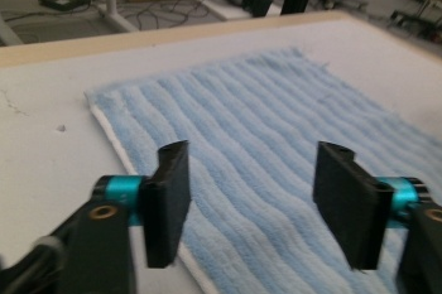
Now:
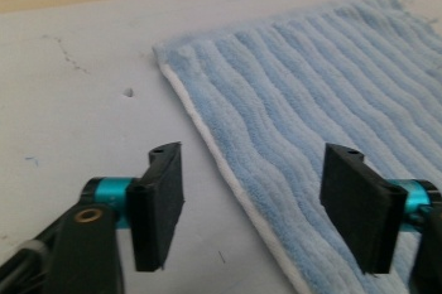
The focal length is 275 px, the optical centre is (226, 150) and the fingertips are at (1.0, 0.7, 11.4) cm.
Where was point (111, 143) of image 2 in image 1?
[41, 167]
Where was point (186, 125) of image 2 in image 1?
[106, 149]
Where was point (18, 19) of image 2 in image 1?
out of view
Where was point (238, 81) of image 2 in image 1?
[154, 114]
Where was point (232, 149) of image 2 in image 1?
[143, 164]
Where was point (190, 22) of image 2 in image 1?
[119, 73]
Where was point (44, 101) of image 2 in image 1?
out of view
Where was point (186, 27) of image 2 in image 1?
[116, 77]
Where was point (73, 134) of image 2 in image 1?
[8, 162]
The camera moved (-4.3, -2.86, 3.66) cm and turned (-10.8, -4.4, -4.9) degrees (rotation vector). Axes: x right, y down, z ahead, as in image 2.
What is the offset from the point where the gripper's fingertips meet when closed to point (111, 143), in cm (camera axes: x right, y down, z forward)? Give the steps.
Match in image 1: (41, 167)
Lens distortion: small
Corrected for the turn = (41, 167) rotated by (10.8, 4.4, 4.9) degrees = (70, 101)
Disparity in y = 101 - 143 = -42 px
Pixels from centre = 101 - 150 = -49 px
Depth = (focal length · move down - pixels from centre · move ahead) / disparity = (275 · (-2.86) - (-49) · 3.66) / (-42) = (-786.5 - (-179.34)) / (-42) = -607.16 / (-42) = 14.5 cm
Right of the camera = (x - centre x) · depth / focal length = (111 - 226) · 14.5 / 275 = -6.1 cm
Down from the camera = (y - centre y) · depth / focal length = (143 - 150) · 14.5 / 275 = -0.4 cm
From the fingertips = (right, down, depth) - fingertips = (-6.1, -0.4, 14.5) - (1.0, 0.7, 11.4) = (-7.1, -1.1, 3.1) cm
Between the fingers? no
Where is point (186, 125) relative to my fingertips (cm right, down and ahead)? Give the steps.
Match in image 1: (106, 149)
Lens distortion: small
Corrected for the turn = (106, 149) rotated by (10.8, 4.4, 4.9) degrees = (131, 88)
Disparity in x = 131 - 186 = -55 px
Pixels from centre = 131 - 226 = -95 px
Depth = (focal length · move right - pixels from centre · move ahead) / disparity = (275 · (-4.3) - (-95) · 3.66) / (-55) = (-1182.5 - (-347.7)) / (-55) = -834.8 / (-55) = 15.2 cm
Right of the camera = (x - centre x) · depth / focal length = (186 - 226) · 15.2 / 275 = -2.2 cm
Down from the camera = (y - centre y) · depth / focal length = (125 - 150) · 15.2 / 275 = -1.4 cm
From the fingertips = (right, down, depth) - fingertips = (-2.2, -1.4, 15.2) - (1.0, 0.7, 11.4) = (-3.2, -2.1, 3.8) cm
Between the fingers? no
